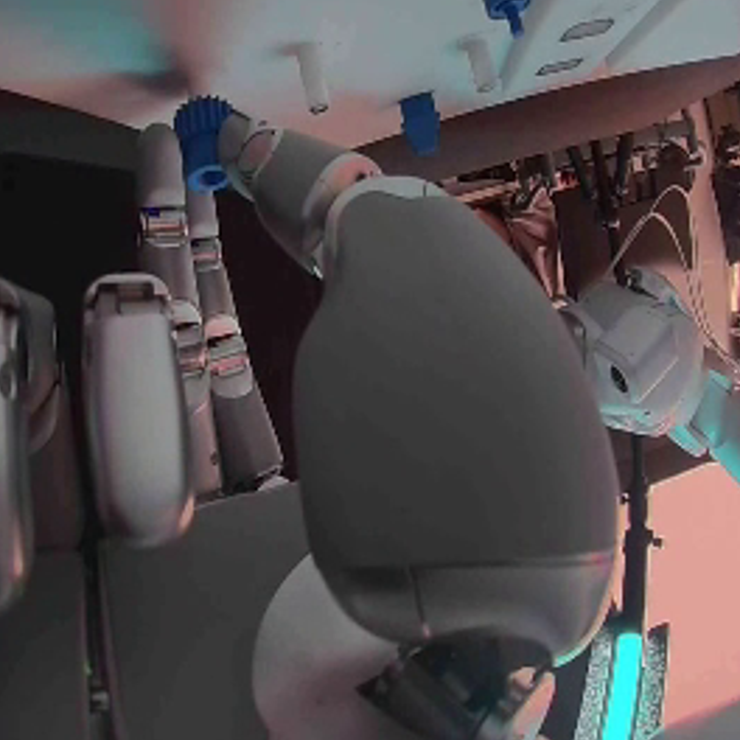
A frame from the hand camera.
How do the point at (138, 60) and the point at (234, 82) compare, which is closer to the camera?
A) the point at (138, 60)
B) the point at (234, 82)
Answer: A
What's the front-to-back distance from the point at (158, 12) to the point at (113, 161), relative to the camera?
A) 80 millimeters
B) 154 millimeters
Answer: A
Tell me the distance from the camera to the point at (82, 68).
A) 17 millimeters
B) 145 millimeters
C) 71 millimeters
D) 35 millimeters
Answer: C
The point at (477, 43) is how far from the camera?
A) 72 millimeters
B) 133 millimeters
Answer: B
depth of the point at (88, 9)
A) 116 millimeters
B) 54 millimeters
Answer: B
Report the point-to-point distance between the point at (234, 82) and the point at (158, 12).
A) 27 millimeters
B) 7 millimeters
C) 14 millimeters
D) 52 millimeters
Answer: D
